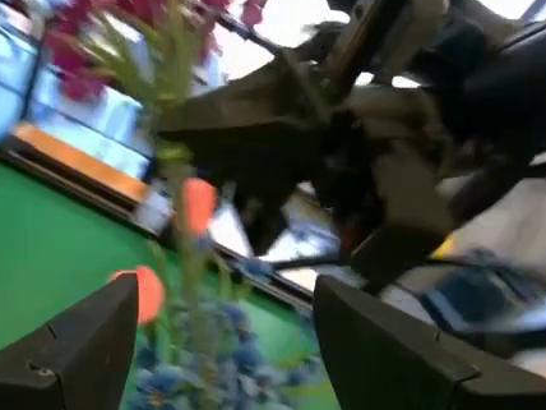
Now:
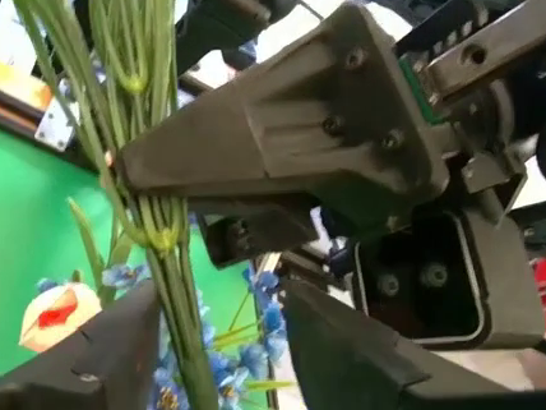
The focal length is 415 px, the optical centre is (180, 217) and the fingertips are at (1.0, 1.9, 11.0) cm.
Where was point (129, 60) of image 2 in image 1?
[163, 89]
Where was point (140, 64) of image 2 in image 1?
[170, 90]
